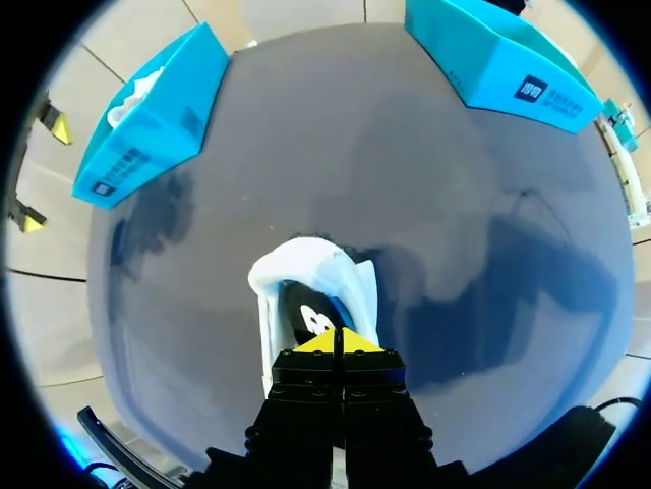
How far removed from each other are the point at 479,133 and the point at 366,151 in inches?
6.58

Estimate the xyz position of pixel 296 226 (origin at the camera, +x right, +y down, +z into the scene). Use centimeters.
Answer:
(-4.6, -2.5, 22.2)

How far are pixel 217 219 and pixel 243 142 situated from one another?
11.3 cm

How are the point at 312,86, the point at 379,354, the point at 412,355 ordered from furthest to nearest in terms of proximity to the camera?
1. the point at 312,86
2. the point at 412,355
3. the point at 379,354

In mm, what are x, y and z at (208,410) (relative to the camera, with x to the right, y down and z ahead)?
(-194, 235, 204)

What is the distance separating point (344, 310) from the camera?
11.6 cm

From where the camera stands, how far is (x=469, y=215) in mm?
205

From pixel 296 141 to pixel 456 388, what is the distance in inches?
13.87

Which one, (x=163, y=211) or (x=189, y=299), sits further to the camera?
(x=163, y=211)

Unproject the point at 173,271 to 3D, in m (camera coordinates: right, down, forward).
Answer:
(-0.235, 0.030, 0.234)

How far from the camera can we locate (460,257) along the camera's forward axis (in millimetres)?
201

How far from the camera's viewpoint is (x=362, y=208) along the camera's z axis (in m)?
0.22

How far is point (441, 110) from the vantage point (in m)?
0.23

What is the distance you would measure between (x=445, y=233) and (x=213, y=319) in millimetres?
284

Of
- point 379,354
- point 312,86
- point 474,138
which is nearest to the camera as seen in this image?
point 379,354

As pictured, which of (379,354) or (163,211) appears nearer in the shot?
(379,354)

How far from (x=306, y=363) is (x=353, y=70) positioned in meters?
0.37

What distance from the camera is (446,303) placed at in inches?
7.76

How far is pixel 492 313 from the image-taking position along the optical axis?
0.19 m

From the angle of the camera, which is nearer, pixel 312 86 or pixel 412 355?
pixel 412 355

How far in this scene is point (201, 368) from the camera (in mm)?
213

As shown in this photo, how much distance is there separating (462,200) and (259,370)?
300mm

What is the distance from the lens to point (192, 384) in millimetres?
211
